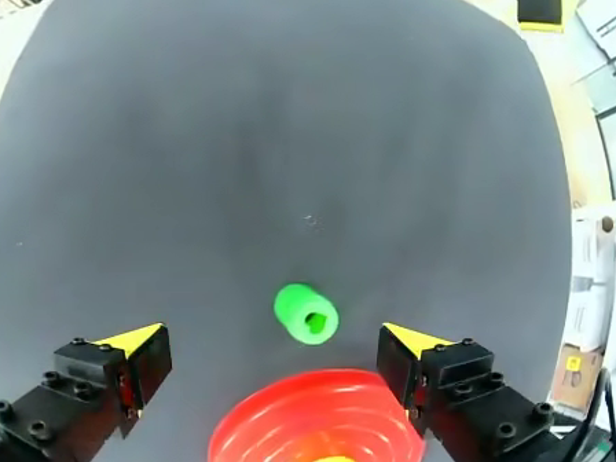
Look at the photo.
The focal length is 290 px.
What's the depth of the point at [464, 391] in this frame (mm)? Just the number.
59
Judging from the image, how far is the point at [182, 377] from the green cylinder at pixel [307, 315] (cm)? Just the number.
10.2
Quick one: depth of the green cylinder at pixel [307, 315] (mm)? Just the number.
139
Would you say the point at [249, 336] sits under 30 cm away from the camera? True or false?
true
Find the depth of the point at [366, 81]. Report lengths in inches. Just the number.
8.2
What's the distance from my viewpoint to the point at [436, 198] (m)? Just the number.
0.211
